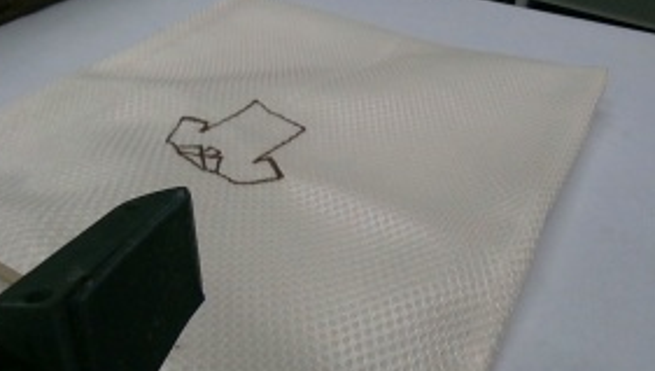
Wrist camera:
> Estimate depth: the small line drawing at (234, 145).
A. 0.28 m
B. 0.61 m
A.
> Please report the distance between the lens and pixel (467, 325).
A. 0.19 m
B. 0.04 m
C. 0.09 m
A.
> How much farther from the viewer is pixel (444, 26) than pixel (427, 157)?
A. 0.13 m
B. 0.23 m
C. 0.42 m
A.
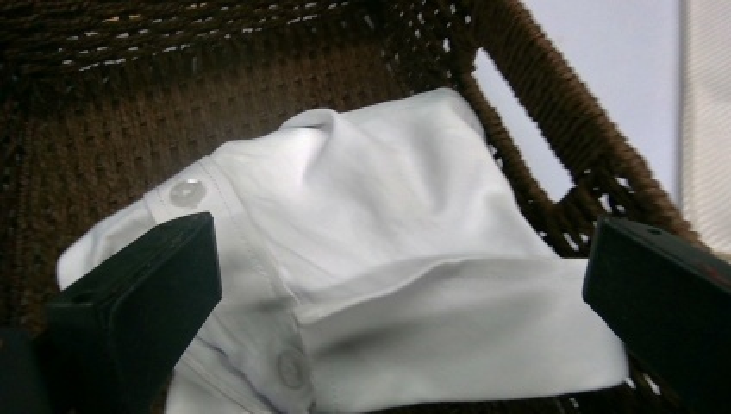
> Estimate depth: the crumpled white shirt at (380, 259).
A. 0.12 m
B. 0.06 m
A.
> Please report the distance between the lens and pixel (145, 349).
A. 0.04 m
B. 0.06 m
B.
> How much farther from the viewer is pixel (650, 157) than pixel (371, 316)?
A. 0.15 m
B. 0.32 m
A.
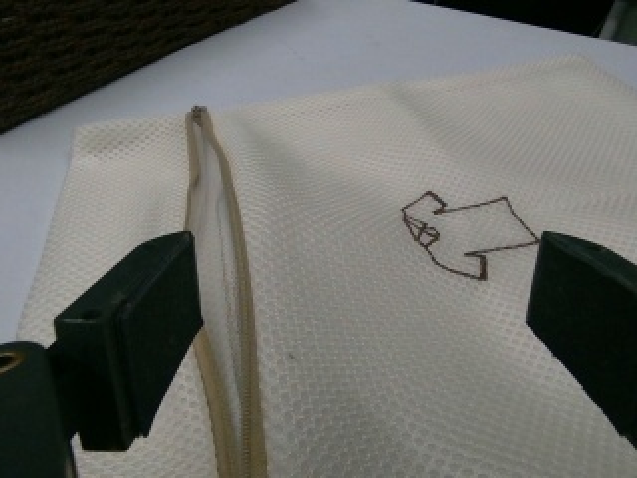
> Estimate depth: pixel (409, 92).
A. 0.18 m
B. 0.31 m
B.
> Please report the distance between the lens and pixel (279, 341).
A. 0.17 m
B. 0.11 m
A.
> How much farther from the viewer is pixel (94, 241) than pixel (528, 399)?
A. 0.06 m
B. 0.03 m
A.
